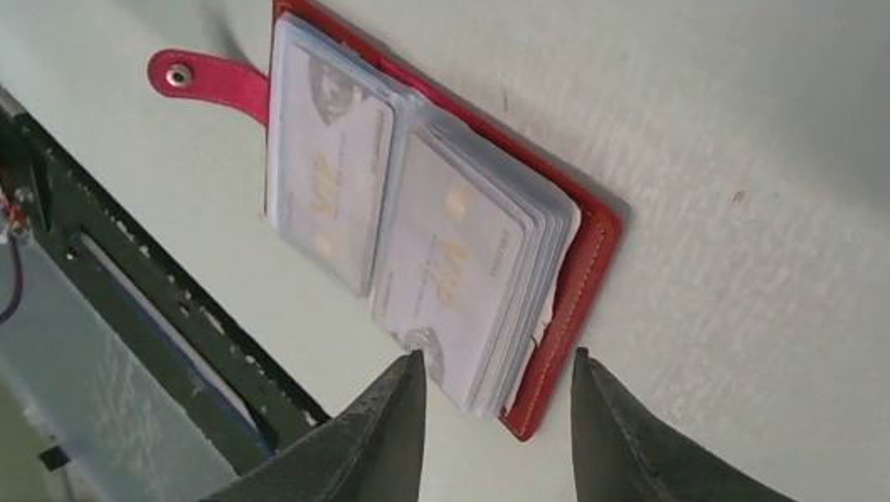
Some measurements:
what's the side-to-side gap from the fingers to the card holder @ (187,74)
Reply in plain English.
The side offset from the fingertips to the card holder @ (187,74) works out to 0.13 m left.
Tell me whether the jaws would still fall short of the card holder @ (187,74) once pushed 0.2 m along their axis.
no
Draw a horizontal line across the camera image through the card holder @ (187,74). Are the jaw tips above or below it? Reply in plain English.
The jaw tips appear below the card holder @ (187,74) in the camera image.
